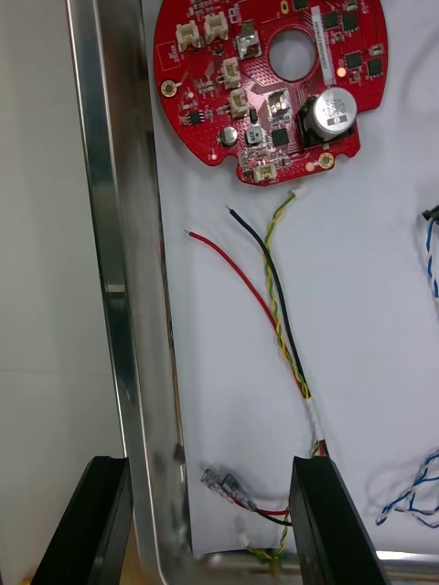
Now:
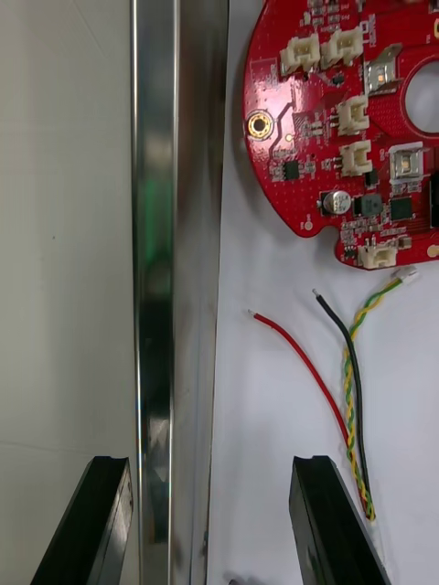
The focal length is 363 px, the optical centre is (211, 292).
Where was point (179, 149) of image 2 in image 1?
[110, 106]
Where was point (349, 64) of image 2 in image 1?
[225, 38]
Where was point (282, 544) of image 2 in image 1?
[242, 430]
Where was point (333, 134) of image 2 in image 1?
[221, 89]
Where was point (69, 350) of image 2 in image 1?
[60, 282]
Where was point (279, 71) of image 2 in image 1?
[177, 49]
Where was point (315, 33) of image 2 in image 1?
[194, 20]
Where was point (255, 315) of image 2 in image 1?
[190, 234]
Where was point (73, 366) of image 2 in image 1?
[64, 295]
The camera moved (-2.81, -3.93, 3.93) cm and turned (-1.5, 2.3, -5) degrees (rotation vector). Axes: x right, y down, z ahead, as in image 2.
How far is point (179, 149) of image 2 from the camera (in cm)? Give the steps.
Match in image 1: (110, 106)
Lens distortion: small
Corrected for the turn = (110, 106) rotated by (1.5, -2.3, 5) degrees = (110, 83)
Parallax in x = 110 − 179 = -69 px
Pixels from centre = 110 − 211 = -101 px
Depth = (focal length × move right − pixels from centre × move ahead) ÷ parallax = (363 × (-2.81) − (-101) × 3.93) ÷ (-69) = (-1020.03 − (-396.93)) ÷ (-69) = -623.1 ÷ (-69) = 9.0 cm
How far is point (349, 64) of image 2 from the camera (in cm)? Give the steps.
Match in image 1: (225, 38)
Lens distortion: small
Corrected for the turn = (225, 38) rotated by (1.5, -2.3, 5) degrees = (233, 26)
Parallax in x = 233 − 349 = -116 px
Pixels from centre = 233 − 211 = 22 px
Depth = (focal length × move right − pixels from centre × move ahead) ÷ parallax = (363 × (-2.81) − 22 × 3.93) ÷ (-116) = (-1020.03 − 86.46) ÷ (-116) = -1106.49 ÷ (-116) = 9.5 cm
